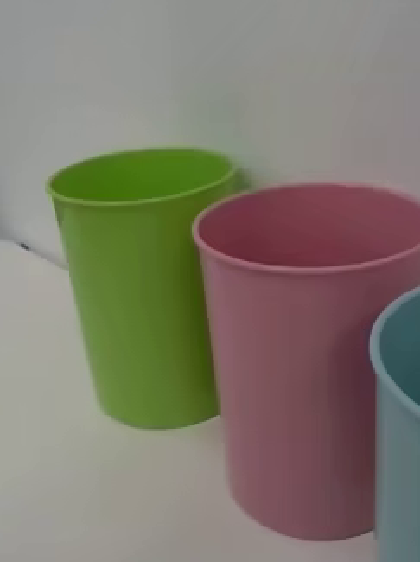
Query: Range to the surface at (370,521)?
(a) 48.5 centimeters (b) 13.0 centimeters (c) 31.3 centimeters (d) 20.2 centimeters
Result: a
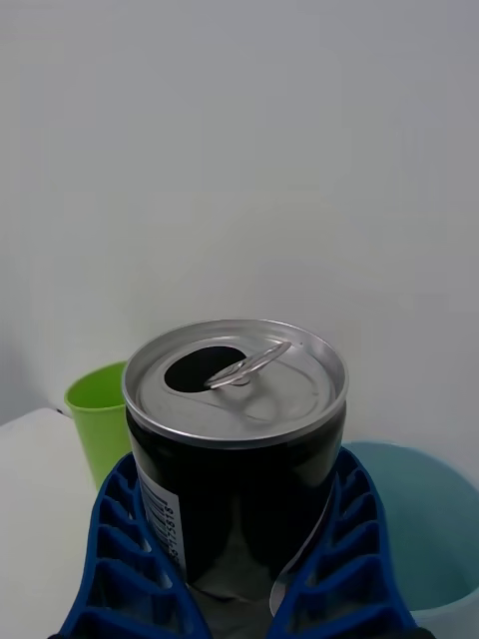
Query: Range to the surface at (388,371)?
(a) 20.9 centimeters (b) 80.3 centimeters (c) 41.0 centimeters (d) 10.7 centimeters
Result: c
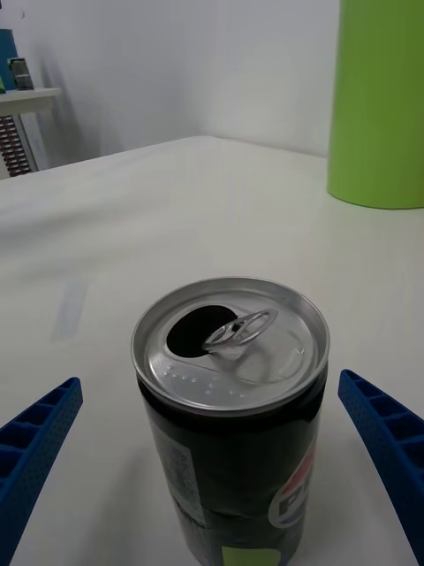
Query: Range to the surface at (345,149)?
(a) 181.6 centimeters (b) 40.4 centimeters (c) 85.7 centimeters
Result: b
